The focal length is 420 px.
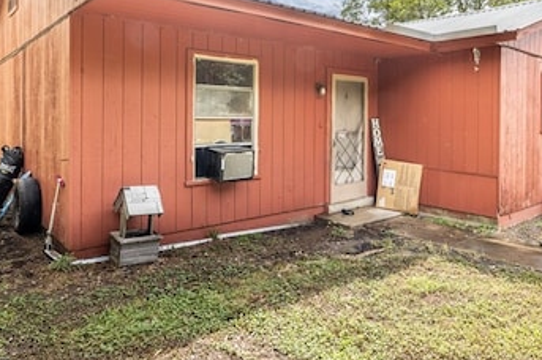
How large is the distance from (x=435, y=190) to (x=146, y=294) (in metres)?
4.52

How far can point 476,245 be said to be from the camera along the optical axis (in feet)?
16.6

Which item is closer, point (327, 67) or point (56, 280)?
point (56, 280)

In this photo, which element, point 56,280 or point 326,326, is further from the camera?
point 56,280

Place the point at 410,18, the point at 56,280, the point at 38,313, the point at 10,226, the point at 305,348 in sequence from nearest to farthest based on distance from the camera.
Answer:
the point at 305,348, the point at 38,313, the point at 56,280, the point at 10,226, the point at 410,18

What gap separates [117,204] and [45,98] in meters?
1.82

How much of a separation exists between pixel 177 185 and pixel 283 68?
213 cm

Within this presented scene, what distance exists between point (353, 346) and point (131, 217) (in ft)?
9.18

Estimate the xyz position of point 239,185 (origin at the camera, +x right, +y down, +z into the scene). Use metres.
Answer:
(-0.39, 0.04, 5.57)

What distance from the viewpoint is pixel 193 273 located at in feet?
14.0

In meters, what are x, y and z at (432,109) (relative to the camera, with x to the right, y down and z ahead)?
(2.53, -1.11, 6.29)

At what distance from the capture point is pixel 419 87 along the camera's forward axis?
6.40m

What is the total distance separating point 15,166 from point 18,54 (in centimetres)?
183

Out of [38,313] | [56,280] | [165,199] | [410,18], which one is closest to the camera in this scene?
[38,313]

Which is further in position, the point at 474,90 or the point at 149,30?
the point at 474,90

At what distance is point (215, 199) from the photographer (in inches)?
213

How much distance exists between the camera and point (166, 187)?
16.5ft

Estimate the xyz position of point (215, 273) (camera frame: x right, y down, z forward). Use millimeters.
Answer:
(-510, 870, 4274)

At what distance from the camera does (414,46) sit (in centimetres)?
566

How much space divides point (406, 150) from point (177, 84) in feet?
12.6

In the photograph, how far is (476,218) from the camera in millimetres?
5935

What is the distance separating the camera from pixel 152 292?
3843 millimetres

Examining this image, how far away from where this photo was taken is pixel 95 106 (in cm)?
445
